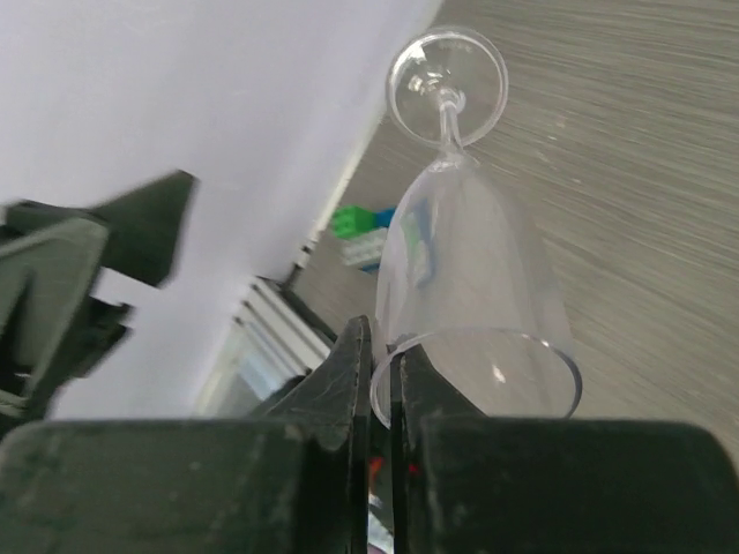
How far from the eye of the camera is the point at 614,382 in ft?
1.334

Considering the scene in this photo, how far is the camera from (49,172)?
539 mm

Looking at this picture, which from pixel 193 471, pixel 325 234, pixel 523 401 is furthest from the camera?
pixel 325 234

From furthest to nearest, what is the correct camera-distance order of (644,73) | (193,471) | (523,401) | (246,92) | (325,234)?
1. (325,234)
2. (246,92)
3. (644,73)
4. (523,401)
5. (193,471)

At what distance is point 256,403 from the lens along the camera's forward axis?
0.713 m

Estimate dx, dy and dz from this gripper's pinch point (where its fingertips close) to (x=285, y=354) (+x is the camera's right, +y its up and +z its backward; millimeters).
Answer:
(-118, -90, -540)

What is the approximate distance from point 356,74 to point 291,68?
10.3cm

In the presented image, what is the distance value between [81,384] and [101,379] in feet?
0.077

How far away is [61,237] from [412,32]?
578 mm

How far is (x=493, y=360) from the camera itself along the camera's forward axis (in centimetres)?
14.4

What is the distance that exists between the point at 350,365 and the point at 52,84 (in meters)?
0.546

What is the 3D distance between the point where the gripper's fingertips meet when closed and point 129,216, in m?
0.208

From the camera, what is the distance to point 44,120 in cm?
51.5

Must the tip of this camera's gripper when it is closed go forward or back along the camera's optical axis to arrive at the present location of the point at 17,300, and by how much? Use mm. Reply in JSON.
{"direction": "forward", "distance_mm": 54}

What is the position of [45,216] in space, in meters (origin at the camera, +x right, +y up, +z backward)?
(-0.193, 0.036, -0.306)

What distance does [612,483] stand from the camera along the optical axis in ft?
0.101

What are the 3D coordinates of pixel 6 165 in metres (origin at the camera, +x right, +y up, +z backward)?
(-0.364, 0.112, -0.514)

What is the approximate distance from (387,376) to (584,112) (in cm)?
46.0

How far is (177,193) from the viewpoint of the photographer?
290 mm

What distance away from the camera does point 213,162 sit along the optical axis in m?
0.643

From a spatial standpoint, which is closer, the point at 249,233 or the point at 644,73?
the point at 644,73

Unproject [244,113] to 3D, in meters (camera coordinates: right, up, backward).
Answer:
(-0.157, 0.205, -0.635)

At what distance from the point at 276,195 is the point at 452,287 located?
628 mm

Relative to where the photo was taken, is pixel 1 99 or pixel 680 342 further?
pixel 1 99

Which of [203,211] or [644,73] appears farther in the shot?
[203,211]

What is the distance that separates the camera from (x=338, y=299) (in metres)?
0.645

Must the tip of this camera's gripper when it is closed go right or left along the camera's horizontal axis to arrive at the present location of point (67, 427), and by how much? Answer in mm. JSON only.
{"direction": "left", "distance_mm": 25}
